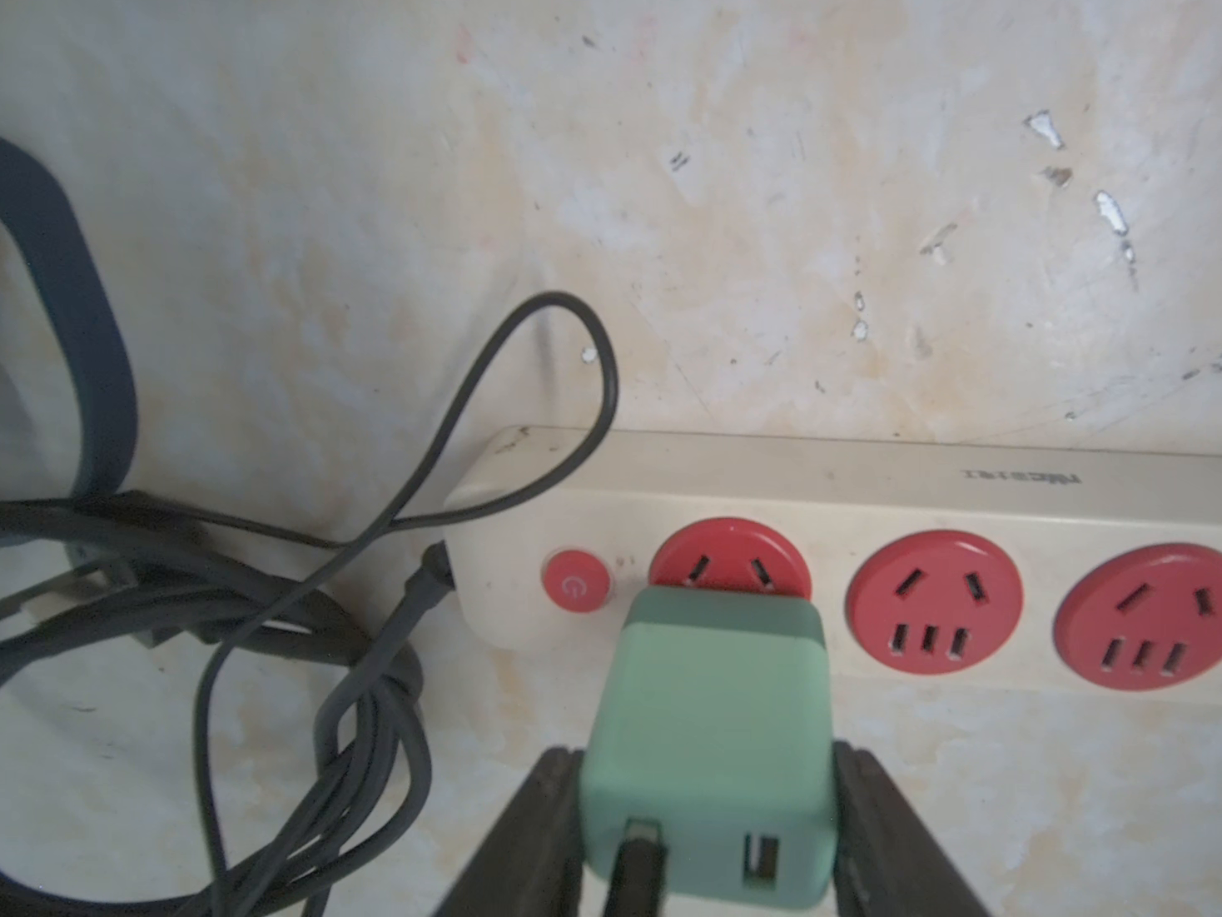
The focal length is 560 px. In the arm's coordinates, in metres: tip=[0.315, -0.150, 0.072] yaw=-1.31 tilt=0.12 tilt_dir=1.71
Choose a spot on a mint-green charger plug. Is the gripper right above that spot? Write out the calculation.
Mint-green charger plug: pixel (714, 698)
Spot straight below the gripper: (689, 761)
Offset right in the image ≈ 0.004 m
Offset up in the image ≈ 0.014 m
Image right, in the arm's axes = (cos(yaw), sin(yaw)) = (cos(-1.31), sin(-1.31)) = (0.258, -0.966)
Image up, in the arm's axes = (-sin(yaw), cos(yaw)) = (0.966, 0.258)
Move = offset right * image right + offset up * image up = 0.004 * (0.258, -0.966) + 0.014 * (0.966, 0.258) = (0.015, 0.000) m
Goal = tip + move = (0.315, -0.150) + (0.015, 0.000) = (0.330, -0.150) m
Length of the move = sqrt(0.015^2 + 0.000^2) = 0.015 m
Lined up (within 0.02 m)? 0.015 < 0.02, so yes
